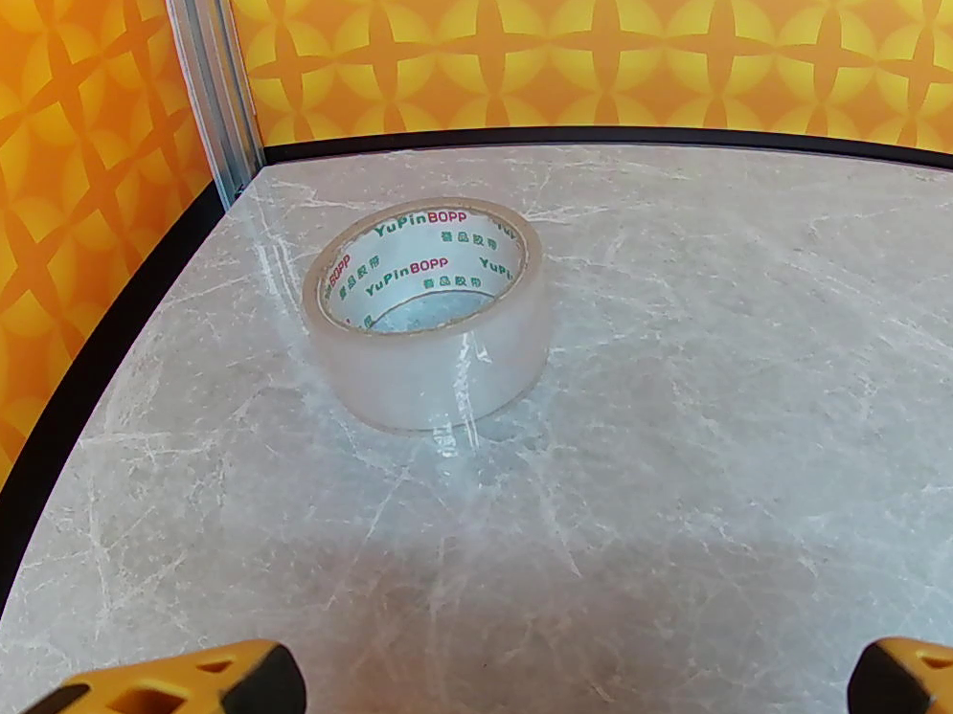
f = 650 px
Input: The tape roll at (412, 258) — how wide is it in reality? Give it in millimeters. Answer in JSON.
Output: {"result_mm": 87}
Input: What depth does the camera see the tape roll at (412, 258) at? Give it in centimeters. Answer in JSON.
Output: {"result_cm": 28}
